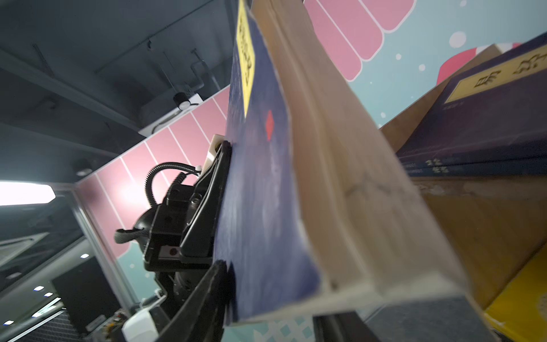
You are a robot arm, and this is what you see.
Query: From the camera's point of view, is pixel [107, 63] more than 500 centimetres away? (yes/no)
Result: No.
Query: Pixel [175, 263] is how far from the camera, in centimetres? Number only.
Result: 15.3
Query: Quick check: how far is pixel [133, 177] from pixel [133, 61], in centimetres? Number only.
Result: 258.6
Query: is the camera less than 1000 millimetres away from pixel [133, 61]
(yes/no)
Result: No.
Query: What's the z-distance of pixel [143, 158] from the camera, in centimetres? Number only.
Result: 74.5
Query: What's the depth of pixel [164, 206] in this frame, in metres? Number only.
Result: 0.174
